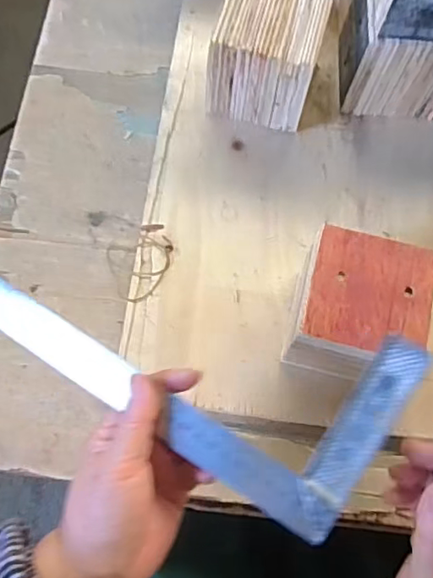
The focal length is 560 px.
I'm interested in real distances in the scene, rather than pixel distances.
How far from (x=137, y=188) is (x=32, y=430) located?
0.807ft

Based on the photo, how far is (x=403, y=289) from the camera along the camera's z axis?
0.41 m

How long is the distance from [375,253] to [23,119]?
0.38 m

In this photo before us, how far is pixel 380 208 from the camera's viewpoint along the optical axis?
1.760ft

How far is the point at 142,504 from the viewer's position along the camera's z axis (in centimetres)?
32.5

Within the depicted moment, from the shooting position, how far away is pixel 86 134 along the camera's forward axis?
57.3 centimetres

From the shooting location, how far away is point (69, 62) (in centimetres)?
60.1

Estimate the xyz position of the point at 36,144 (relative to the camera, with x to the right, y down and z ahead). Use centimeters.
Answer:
(-18.1, -14.4, 56.5)

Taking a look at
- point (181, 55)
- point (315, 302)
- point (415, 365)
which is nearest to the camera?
point (415, 365)

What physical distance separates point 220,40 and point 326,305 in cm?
24.6

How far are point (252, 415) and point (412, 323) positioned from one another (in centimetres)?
14.9

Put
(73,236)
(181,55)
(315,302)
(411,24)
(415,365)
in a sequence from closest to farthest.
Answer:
(415,365) → (315,302) → (411,24) → (73,236) → (181,55)

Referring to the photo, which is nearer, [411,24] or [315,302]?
[315,302]

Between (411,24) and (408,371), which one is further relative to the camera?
(411,24)

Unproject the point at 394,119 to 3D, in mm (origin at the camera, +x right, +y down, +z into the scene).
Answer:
(175, -166, 576)

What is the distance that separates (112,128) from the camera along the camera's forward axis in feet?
1.89

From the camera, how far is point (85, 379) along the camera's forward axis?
0.36 m

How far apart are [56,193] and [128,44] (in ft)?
0.63

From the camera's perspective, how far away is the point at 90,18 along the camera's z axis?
2.051 ft

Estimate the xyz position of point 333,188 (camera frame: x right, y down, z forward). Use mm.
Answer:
(109, -93, 541)

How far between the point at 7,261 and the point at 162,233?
148mm

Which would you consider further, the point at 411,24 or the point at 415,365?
the point at 411,24

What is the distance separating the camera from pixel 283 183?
540 millimetres
